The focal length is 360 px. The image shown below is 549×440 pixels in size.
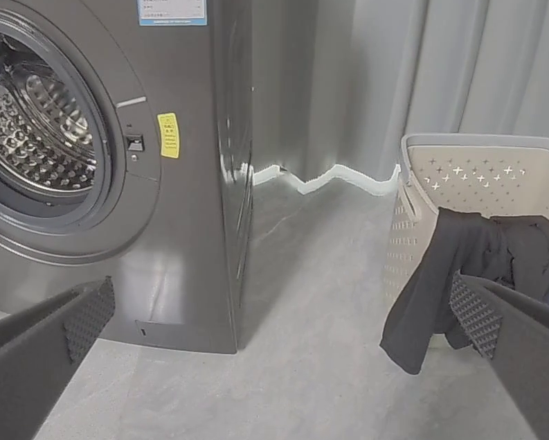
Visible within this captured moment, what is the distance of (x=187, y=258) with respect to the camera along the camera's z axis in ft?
1.660

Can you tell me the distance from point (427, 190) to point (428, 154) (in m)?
0.086

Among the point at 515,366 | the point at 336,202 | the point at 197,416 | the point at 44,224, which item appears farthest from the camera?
the point at 336,202

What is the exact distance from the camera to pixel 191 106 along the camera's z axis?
1.154ft

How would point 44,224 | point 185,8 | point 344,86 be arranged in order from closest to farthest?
point 185,8 < point 44,224 < point 344,86

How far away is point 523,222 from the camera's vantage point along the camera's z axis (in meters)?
0.482

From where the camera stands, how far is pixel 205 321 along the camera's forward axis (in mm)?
610

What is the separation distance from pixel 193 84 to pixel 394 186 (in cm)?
87.1

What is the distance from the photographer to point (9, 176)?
521 millimetres

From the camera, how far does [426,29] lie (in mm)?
805

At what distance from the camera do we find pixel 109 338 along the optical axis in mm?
682

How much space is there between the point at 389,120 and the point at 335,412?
69.8 cm

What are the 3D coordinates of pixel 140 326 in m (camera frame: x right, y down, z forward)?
(-0.231, 0.195, 0.635)

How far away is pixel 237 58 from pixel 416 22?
54.8 cm

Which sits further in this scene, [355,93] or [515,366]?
[355,93]

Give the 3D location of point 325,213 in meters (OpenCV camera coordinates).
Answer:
(0.140, -0.017, 1.015)

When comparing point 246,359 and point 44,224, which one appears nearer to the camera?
point 44,224

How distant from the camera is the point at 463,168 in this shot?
27.08 inches

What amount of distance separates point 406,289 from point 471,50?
0.646 meters

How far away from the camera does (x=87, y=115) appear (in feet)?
1.205

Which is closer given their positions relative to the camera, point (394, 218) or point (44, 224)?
point (44, 224)

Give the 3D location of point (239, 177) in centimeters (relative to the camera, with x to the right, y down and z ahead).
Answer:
(-5.4, -6.5, 56.5)

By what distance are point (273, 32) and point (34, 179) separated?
61.8 centimetres
